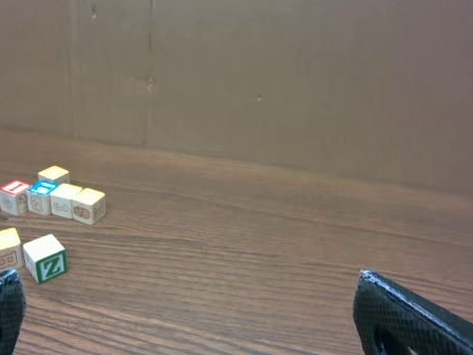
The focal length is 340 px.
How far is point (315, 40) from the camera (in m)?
0.528
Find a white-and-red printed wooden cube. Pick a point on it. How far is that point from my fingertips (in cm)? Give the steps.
Where the fingertips would meet: at (186, 289), depth ~ 9.5 cm
White-and-red printed wooden cube: at (13, 197), depth ~ 41.5 cm
Ahead = object depth - fingertip depth = 41.5 - 9.5 = 32.0 cm
Right of the fingertips ~ -21.1 cm
Down from the fingertips ~ 0.6 cm
Total distance = sqrt(ahead**2 + right**2 + down**2) = sqrt(32.0**2 + (-21.1)**2 + 0.6**2) = 38.3 cm
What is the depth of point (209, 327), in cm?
30.1
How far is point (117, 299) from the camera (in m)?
0.321
